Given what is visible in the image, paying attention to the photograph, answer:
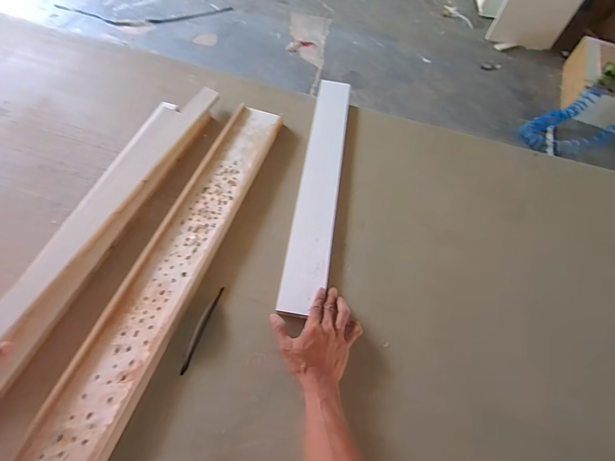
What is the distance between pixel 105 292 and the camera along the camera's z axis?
0.614 meters

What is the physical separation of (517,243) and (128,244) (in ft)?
3.013

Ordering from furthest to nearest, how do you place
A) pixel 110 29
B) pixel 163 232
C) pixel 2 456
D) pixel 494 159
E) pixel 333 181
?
1. pixel 110 29
2. pixel 494 159
3. pixel 333 181
4. pixel 163 232
5. pixel 2 456

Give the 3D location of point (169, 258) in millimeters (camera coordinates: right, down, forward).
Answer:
(-258, 53, 642)

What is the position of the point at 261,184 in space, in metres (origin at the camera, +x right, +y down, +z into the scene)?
(-0.102, -0.103, 0.764)

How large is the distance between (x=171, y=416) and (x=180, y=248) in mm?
285

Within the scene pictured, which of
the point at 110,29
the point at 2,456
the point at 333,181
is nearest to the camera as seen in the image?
the point at 2,456

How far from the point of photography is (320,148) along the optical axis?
83.1cm

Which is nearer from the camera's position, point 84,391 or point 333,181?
point 84,391

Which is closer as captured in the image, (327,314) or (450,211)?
(327,314)

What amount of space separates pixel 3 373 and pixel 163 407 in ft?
0.800

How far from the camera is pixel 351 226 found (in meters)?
0.737

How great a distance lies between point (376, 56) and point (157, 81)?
187.5 centimetres

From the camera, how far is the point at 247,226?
70.3cm

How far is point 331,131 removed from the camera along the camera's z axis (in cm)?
86.2

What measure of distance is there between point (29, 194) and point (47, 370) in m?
0.369

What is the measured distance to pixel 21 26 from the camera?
3.303 feet

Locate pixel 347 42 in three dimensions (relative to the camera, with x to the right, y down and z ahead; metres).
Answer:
(0.281, -1.340, 2.448)

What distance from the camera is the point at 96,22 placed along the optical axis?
7.443 ft

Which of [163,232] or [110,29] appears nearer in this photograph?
[163,232]

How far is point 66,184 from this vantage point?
72.2 centimetres

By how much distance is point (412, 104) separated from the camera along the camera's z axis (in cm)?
207.1

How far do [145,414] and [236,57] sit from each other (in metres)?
2.233
